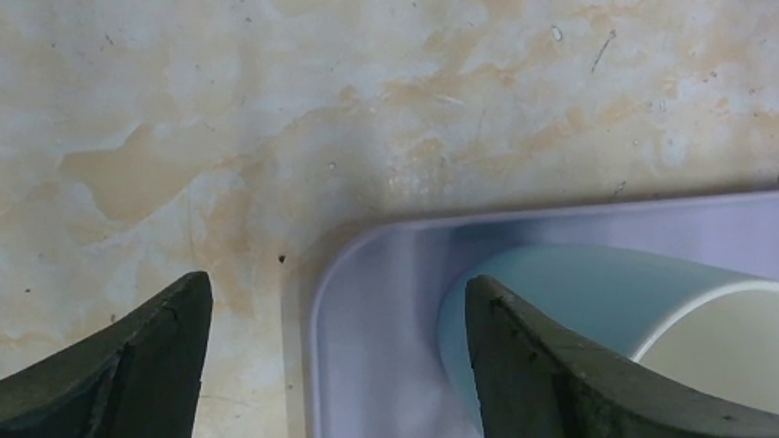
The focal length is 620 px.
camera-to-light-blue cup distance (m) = 0.149
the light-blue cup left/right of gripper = right
